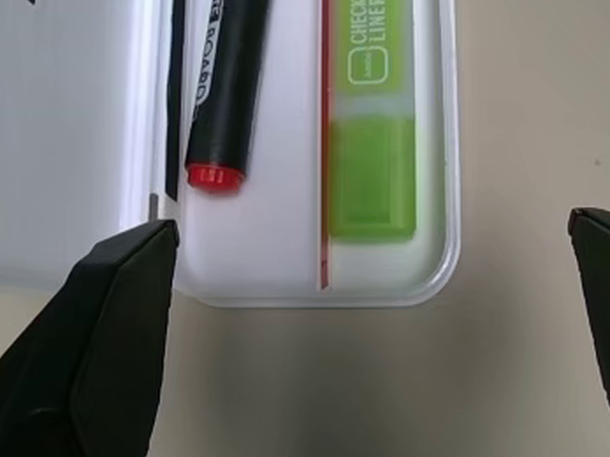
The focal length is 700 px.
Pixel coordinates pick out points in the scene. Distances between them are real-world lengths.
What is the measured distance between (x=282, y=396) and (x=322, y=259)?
0.041m

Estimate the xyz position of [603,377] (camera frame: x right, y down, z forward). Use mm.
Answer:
(48, 24, 110)

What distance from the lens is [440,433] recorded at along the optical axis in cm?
18.8

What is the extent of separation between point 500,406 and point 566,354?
0.075 ft

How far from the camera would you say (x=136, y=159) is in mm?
200

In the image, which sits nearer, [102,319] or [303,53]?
[102,319]

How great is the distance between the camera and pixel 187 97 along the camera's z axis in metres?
0.213

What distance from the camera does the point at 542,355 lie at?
7.30 inches

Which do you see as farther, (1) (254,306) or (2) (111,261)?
(1) (254,306)

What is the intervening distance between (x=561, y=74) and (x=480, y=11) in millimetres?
31

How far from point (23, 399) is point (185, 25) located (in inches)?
6.40

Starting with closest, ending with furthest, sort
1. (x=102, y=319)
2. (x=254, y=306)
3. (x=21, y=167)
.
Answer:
1. (x=102, y=319)
2. (x=21, y=167)
3. (x=254, y=306)

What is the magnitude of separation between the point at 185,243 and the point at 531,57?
0.381 feet

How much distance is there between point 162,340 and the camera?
0.380ft

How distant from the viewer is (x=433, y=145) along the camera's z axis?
199mm

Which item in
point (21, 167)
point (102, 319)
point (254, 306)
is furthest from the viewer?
point (254, 306)

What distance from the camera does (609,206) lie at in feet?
0.618

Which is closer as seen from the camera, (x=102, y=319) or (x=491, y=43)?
(x=102, y=319)

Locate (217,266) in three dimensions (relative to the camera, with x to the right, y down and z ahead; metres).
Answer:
(-0.026, 0.011, 0.205)

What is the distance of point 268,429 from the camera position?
0.647 ft

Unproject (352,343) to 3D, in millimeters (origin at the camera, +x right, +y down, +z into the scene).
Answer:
(14, 32, 196)

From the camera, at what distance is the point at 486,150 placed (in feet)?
0.651

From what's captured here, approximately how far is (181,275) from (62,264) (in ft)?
0.137
